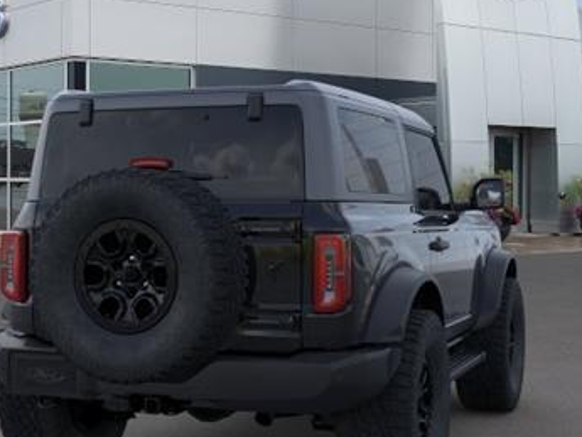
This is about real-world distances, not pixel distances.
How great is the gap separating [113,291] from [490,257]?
10.1 ft

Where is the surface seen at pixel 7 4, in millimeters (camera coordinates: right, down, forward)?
(-5717, -4325, 21722)

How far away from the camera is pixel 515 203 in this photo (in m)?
25.7

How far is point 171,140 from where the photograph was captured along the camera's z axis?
487cm

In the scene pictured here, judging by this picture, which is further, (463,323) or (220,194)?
(463,323)

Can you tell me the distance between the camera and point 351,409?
4.48 m

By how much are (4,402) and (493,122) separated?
19.6 meters

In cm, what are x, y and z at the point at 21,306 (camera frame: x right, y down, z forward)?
(-119, 39, 476)

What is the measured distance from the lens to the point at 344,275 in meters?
4.42

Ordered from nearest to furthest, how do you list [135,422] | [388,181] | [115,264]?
[115,264] < [388,181] < [135,422]

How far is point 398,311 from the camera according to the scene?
4667mm

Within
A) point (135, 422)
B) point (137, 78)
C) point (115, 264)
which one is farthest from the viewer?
point (137, 78)

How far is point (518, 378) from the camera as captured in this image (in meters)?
7.06

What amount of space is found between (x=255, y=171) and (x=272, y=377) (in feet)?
2.96

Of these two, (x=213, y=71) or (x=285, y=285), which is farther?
(x=213, y=71)

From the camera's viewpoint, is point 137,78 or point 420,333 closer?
point 420,333

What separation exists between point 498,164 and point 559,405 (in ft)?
59.9

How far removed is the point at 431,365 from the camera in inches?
197

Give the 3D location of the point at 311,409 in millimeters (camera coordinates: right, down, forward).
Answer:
(79, 753, 4327)

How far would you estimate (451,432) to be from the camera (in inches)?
248

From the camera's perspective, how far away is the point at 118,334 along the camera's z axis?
4.33 metres

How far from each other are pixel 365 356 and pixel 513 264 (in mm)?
2877

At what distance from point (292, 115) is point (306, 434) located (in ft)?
7.24
